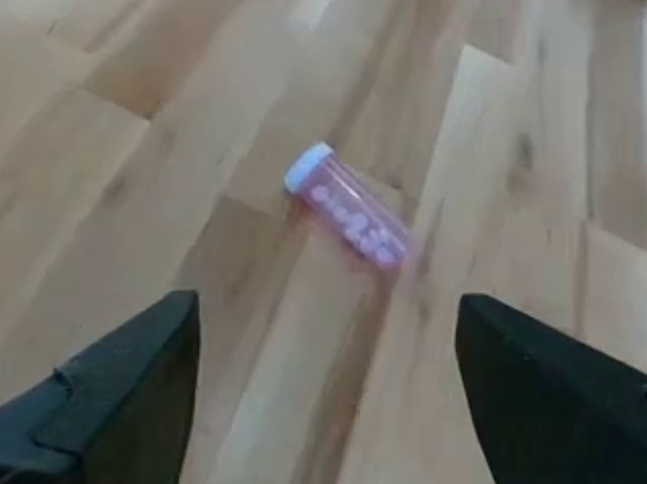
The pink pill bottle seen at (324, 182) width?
2.4 cm.

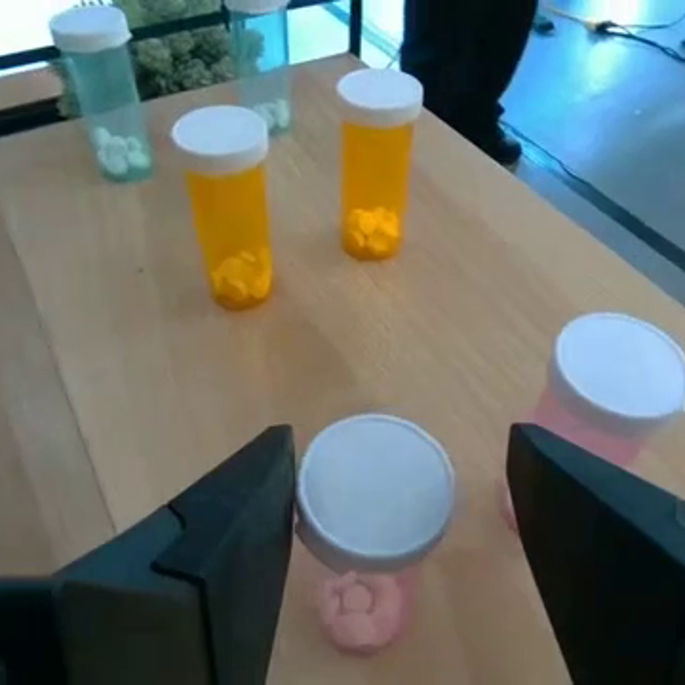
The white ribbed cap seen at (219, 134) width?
2.5 cm.

